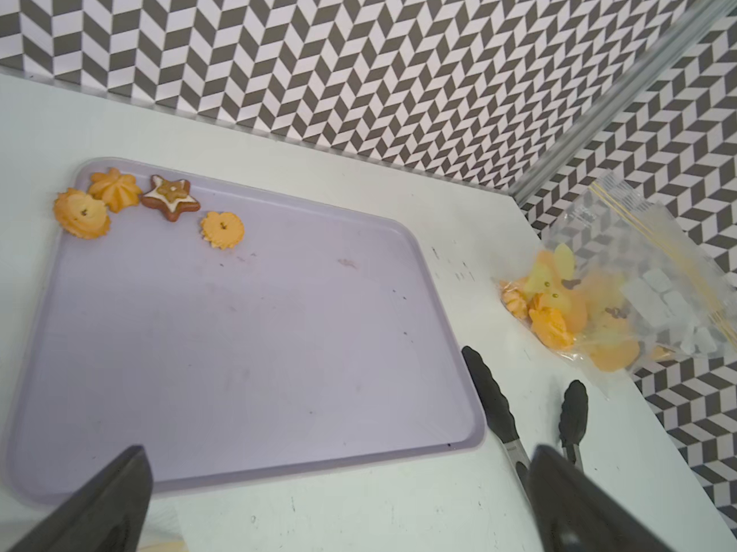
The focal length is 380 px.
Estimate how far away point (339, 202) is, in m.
0.529
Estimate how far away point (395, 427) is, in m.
0.353
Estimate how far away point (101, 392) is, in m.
0.261
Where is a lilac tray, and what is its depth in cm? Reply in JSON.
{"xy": [266, 358], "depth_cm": 33.5}
